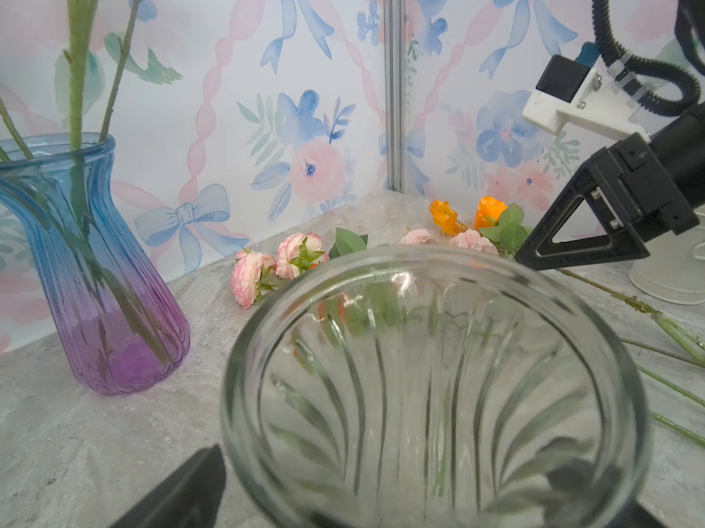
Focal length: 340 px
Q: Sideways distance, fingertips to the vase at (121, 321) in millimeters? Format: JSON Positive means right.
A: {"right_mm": -252}
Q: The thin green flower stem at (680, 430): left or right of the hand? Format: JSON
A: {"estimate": "right"}
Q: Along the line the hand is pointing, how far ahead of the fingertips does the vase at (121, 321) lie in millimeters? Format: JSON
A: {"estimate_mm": 216}
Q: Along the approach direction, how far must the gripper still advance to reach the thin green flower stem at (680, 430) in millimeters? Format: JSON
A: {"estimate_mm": 144}
